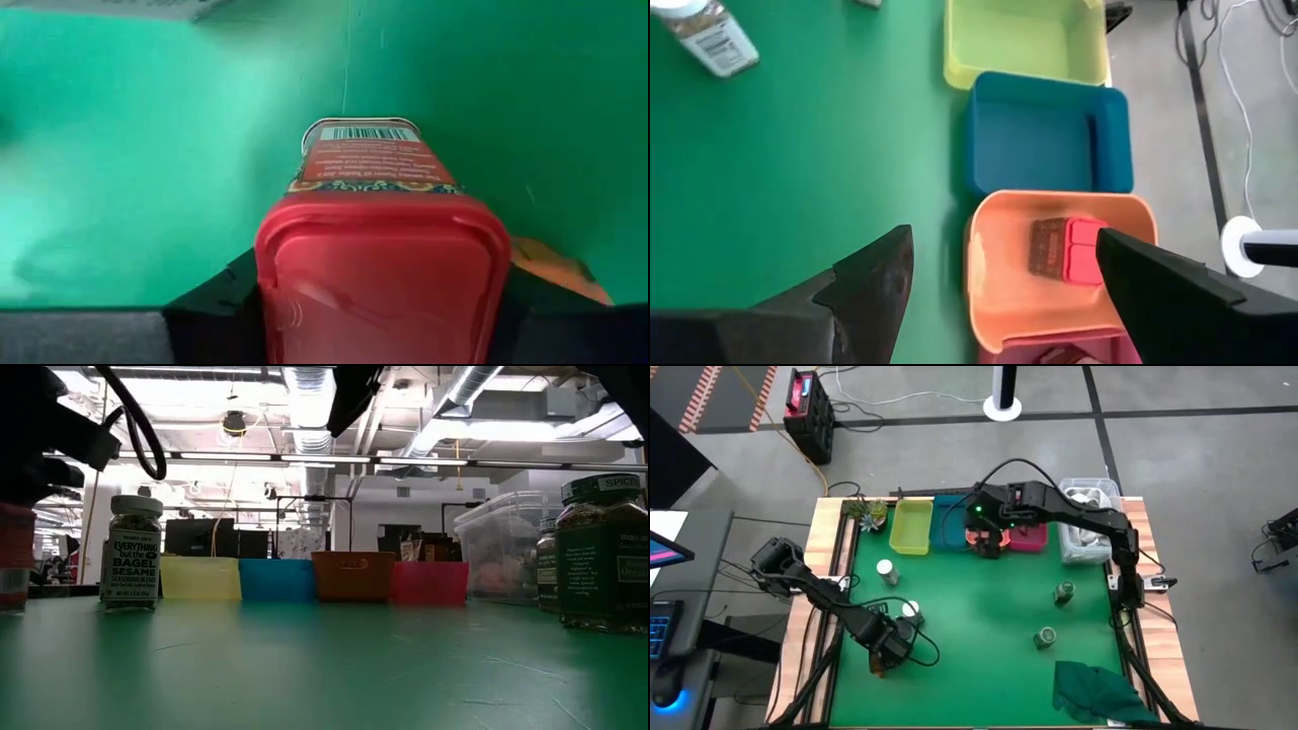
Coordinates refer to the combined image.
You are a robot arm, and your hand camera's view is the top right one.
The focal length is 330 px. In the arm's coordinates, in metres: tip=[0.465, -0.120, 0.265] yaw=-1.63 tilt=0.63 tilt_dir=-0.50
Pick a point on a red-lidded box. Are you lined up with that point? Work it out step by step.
Red-lidded box: pixel (1065, 248)
Going straight down, the gripper lands at: (917, 247)
Error right in the image ≈ 0.129 m
Error up in the image ≈ -0.001 m
Image right, in the arm's axes = (cos(yaw), sin(yaw)) = (cos(-1.63), sin(-1.63)) = (-0.059, -0.998)
Image up, in the arm's axes = (-sin(yaw), cos(yaw)) = (0.998, -0.059)
Move = error right · image right + error up · image up = 0.129 · (-0.059, -0.998) + (-0.001) · (0.998, -0.059) = (-0.009, -0.129) m
New position = tip + move = (0.465, -0.120) + (-0.009, -0.129) = (0.456, -0.249) m
Length of the move = √((-0.009)² + (-0.129)²) = 0.129 m
Lined up (within 0.02 m)? 0.129 ≥ 0.02, so no
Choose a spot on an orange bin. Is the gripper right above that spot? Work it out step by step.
Orange bin: pixel (998, 302)
Going straight down, the gripper lands at: (917, 247)
Error right in the image ≈ 0.092 m
Error up in the image ≈ -0.060 m
Image right, in the arm's axes = (cos(yaw), sin(yaw)) = (cos(-1.63), sin(-1.63)) = (-0.059, -0.998)
Image up, in the arm's axes = (-sin(yaw), cos(yaw)) = (0.998, -0.059)
Move = error right · image right + error up · image up = 0.092 · (-0.059, -0.998) + (-0.060) · (0.998, -0.059) = (-0.065, -0.088) m
New position = tip + move = (0.465, -0.120) + (-0.065, -0.088) = (0.400, -0.208) m
Length of the move = √((-0.065)² + (-0.088)²) = 0.109 m
Lined up (within 0.02 m)? 0.109 ≥ 0.02, so no
